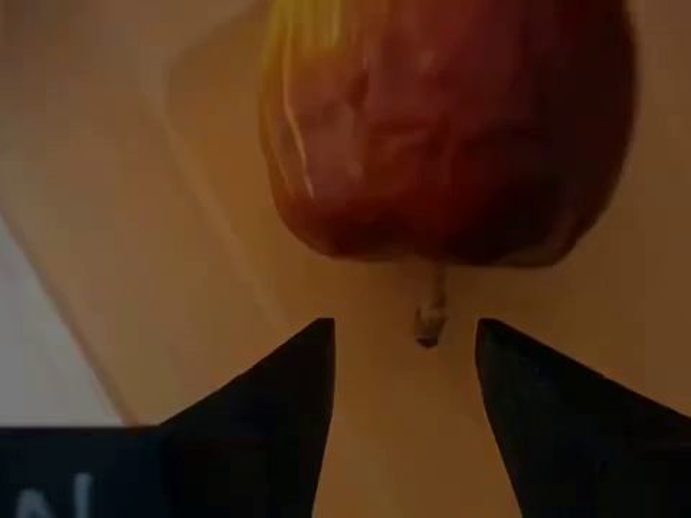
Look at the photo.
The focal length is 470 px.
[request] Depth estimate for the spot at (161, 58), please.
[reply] 15.4 cm
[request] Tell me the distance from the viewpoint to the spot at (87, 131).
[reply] 15.9 cm
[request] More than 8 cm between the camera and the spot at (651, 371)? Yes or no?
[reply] yes
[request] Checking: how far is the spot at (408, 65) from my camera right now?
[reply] 7.8 cm
